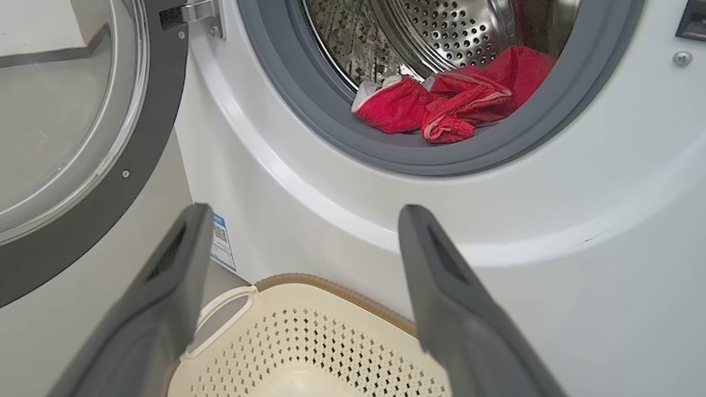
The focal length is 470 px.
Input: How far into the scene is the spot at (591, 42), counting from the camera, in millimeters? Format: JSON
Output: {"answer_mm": 307}
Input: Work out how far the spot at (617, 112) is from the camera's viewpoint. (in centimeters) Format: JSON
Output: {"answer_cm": 32.4}
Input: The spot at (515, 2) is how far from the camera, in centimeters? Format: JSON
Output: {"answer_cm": 66.7}
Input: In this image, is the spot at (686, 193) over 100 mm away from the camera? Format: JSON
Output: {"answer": true}
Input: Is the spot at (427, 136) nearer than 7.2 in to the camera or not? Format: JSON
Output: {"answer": false}
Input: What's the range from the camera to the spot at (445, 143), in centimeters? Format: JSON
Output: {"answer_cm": 44.7}
